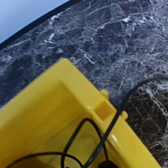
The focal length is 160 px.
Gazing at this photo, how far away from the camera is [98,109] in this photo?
0.073 m

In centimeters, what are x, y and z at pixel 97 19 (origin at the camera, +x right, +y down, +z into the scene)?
(1.8, -7.8, 19.0)

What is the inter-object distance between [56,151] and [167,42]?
162 mm

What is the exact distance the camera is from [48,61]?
179mm

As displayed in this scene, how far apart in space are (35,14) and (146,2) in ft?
0.533

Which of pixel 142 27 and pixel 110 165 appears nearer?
pixel 110 165

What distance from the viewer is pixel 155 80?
0.497 ft

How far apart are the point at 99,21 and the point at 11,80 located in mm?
127

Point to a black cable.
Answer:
(97, 150)

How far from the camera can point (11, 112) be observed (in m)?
0.082

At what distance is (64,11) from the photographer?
0.675 feet

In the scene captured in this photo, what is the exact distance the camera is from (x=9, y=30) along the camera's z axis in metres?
0.222

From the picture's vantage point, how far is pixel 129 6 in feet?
0.627

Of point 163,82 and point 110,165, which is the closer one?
point 110,165

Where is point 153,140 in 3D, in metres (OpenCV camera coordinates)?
(0.063, 0.049, 0.132)

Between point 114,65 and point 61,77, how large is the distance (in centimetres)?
9.3

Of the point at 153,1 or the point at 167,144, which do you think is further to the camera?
the point at 153,1

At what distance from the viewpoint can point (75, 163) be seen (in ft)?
0.427
